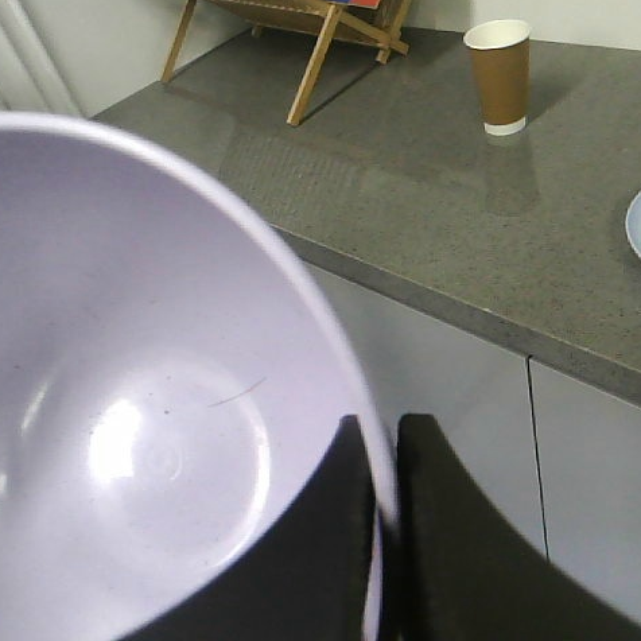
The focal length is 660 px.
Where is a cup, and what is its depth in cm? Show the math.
Location: (496, 42)
Endpoints: (474, 77), (527, 77)
Size in the image = 527 - 474 = 53 px
Physical size ~ 6.9 cm
Distance = focal length * physical size / size in the image = 660 * 6.9 / 53 = 85.9 cm
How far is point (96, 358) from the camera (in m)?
0.170
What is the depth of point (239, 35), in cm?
149.6
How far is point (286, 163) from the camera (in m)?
1.009
